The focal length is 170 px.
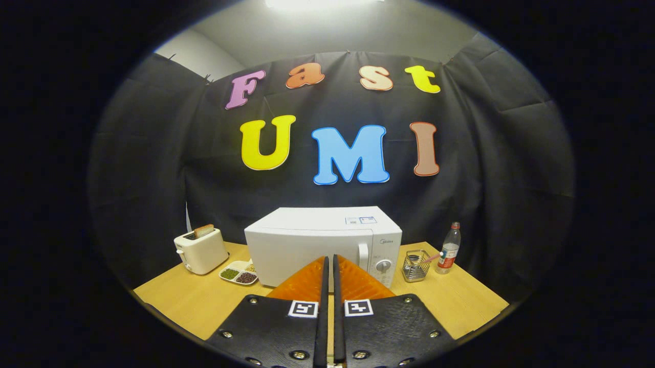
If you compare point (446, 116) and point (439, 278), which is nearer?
point (439, 278)

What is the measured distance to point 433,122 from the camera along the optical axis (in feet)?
2.21

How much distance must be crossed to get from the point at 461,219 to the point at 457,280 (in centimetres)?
42.1

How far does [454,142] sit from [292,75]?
98.1cm

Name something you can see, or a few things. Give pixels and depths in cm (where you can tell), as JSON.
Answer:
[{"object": "wooden table", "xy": [194, 301]}, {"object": "white divided dish", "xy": [238, 272], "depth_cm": 48.3}, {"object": "wire basket", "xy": [415, 266]}, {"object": "cream toaster", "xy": [200, 250], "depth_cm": 42.1}, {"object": "microwave", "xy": [314, 243], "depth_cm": 37.1}, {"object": "clear bottle", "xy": [449, 249]}]

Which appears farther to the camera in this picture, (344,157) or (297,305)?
(344,157)

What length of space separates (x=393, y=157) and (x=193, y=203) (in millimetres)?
1134

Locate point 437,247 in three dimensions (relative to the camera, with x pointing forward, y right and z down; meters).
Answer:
(0.695, 0.544, 0.334)

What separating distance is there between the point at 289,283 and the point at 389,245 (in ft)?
1.06

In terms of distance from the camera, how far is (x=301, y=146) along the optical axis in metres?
0.76

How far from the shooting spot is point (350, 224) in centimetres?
42.1

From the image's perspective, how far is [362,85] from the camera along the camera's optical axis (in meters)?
0.70

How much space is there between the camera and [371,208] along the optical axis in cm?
58.7

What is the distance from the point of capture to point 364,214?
50.6cm

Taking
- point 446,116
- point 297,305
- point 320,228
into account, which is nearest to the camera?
point 297,305

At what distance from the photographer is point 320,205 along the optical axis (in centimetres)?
77.7

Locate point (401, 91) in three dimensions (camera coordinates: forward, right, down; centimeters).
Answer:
(68.2, 36.5, -60.2)

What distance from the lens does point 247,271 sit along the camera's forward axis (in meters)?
0.50
